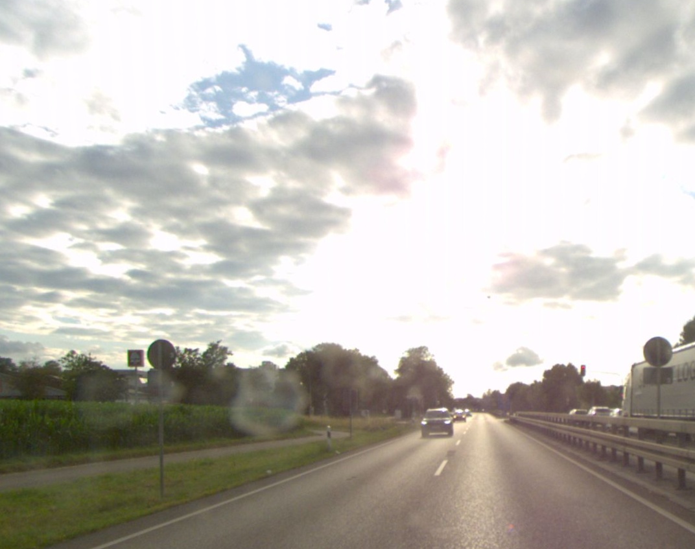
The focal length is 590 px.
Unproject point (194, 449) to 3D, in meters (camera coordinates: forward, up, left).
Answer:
(28.32, -8.06, 6.73)

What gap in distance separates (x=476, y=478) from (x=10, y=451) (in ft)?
48.9

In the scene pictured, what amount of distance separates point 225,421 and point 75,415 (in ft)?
35.1

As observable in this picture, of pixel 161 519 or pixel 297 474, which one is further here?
pixel 297 474

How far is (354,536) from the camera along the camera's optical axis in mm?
7558

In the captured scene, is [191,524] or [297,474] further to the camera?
[297,474]

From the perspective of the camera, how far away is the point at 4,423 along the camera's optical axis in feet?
69.3

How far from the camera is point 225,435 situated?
112 feet

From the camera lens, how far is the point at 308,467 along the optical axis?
18.2 m

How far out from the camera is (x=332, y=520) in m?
8.84

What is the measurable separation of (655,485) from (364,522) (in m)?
5.66

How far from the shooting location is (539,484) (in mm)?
11063

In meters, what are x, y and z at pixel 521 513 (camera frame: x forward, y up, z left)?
(8.11, -3.53, -2.59)

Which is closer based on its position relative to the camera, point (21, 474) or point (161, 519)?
point (161, 519)

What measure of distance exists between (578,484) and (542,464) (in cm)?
422

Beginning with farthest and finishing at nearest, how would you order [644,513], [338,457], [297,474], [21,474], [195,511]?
[338,457] > [21,474] > [297,474] > [195,511] > [644,513]

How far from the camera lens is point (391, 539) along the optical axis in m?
7.21

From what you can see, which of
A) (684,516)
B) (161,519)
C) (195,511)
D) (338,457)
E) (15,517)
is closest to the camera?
(684,516)

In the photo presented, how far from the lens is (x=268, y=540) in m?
7.80

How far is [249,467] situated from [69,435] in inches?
266

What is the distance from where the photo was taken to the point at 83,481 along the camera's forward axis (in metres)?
16.2

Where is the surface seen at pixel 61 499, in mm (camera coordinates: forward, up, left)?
(13876, -4950, 6014)

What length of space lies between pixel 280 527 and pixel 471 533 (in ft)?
9.82
